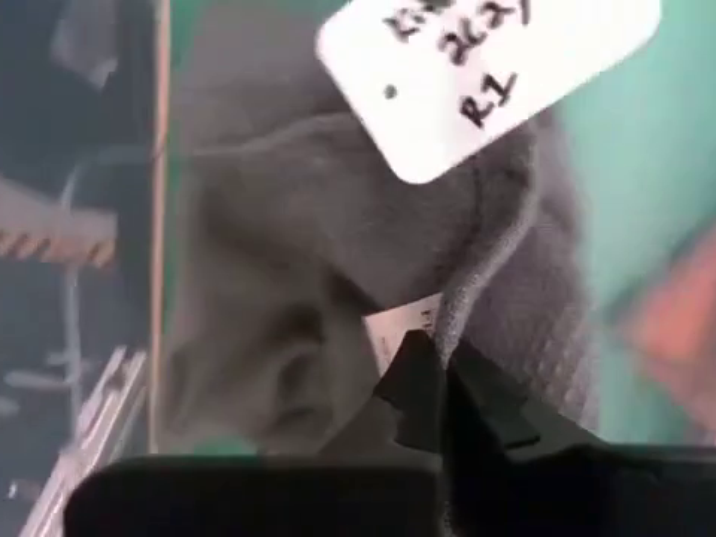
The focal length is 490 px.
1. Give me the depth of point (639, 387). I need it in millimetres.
229
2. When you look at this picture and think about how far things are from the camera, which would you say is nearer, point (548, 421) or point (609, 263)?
point (548, 421)
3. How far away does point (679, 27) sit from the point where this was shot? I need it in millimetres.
195
